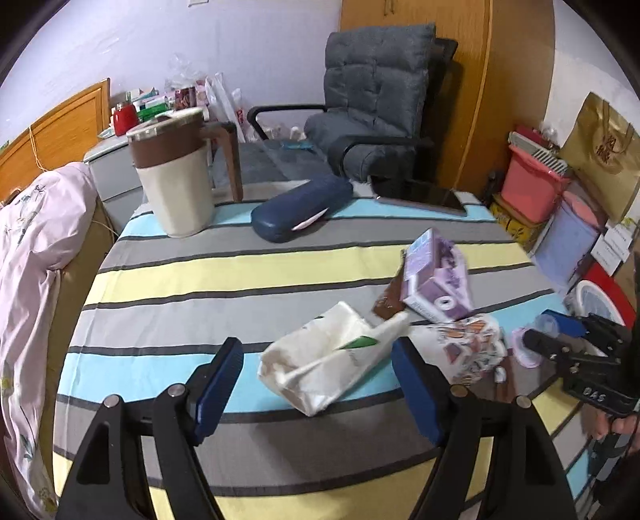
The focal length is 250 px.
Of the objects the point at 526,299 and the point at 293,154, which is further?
the point at 293,154

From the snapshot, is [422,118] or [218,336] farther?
[422,118]

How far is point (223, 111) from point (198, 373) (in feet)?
3.084

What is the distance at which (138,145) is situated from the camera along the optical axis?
6.27 inches

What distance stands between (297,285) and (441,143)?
0.621m

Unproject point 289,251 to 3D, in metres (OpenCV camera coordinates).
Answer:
(-0.026, -0.023, 0.237)

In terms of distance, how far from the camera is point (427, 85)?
34.3 cm

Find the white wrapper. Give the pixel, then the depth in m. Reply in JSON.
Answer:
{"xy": [331, 358], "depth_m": 0.119}

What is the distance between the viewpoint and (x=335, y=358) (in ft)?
0.393

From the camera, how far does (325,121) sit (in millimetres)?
577

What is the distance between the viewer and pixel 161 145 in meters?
0.168

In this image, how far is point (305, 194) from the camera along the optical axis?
26.7 cm

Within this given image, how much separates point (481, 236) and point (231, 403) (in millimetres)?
351

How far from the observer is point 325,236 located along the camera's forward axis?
25.7 cm

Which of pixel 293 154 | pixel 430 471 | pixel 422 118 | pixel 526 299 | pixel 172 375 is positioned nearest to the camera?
pixel 430 471

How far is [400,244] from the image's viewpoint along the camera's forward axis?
257mm

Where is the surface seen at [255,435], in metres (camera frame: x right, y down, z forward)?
(-0.037, 0.096, 0.123)

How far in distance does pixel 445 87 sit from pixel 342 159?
0.454 meters
